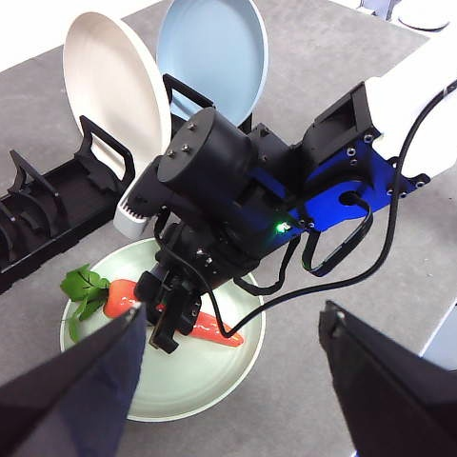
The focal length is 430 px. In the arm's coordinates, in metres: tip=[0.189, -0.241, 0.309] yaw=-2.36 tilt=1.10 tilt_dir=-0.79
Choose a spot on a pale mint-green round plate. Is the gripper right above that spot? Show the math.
Pale mint-green round plate: pixel (198, 380)
Spot straight below the gripper: below the image
Offset right in the image ≈ -0.038 m
Offset up in the image ≈ 0.112 m
Image right, in the arm's axes = (cos(yaw), sin(yaw)) = (cos(-2.36), sin(-2.36)) = (-0.710, -0.704)
Image up, in the arm's axes = (-sin(yaw), cos(yaw)) = (0.704, -0.710)
Move = offset right * image right + offset up * image up = -0.038 * (-0.710, -0.704) + 0.112 * (0.704, -0.710) = (0.106, -0.053) m
Target = tip + move = (0.189, -0.241) + (0.106, -0.053) = (0.295, -0.294) m
Length of the move = sqrt(0.106^2 + (-0.053)^2) = 0.119 m
Lined up (within 0.02 m)? 0.119 >= 0.02, so no
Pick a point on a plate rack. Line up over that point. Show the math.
Plate rack: pixel (18, 228)
Spot straight below the gripper: below the image
Offset right in the image ≈ -0.250 m
Offset up in the image ≈ 0.275 m
Image right, in the arm's axes = (cos(yaw), sin(yaw)) = (cos(-2.36), sin(-2.36)) = (-0.710, -0.704)
Image up, in the arm's axes = (-sin(yaw), cos(yaw)) = (0.704, -0.710)
Move = offset right * image right + offset up * image up = -0.250 * (-0.710, -0.704) + 0.275 * (0.704, -0.710) = (0.371, -0.019) m
Target = tip + move = (0.189, -0.241) + (0.371, -0.019) = (0.560, -0.260) m
Length of the move = sqrt(0.371^2 + (-0.019)^2) = 0.371 m
Lined up before the move (within 0.02 m)? 0.371 >= 0.02, so no
